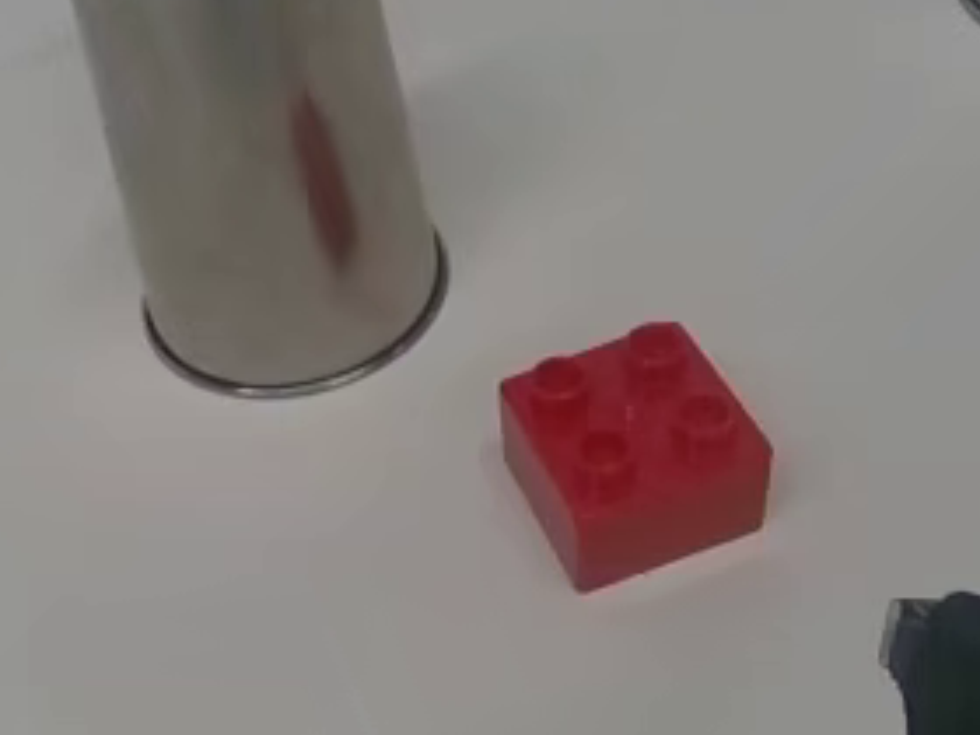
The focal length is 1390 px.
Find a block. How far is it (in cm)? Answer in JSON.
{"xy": [631, 449], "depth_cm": 19.8}
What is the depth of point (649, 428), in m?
0.204
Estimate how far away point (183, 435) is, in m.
0.246
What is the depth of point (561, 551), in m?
0.210
